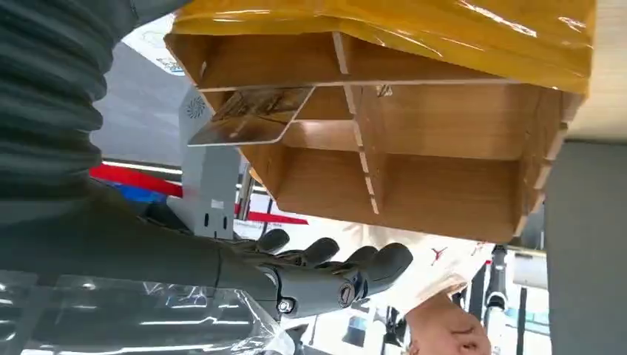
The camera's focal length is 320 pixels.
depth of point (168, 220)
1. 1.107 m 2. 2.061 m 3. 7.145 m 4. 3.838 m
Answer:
1
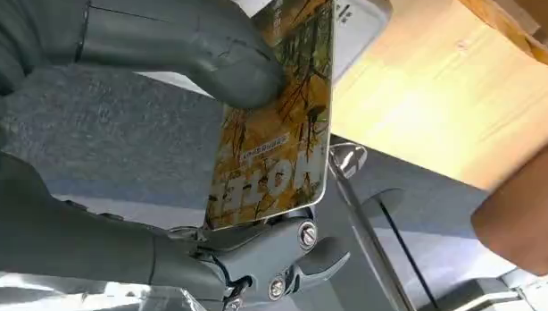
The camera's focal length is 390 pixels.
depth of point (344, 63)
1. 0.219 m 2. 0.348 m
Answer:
1
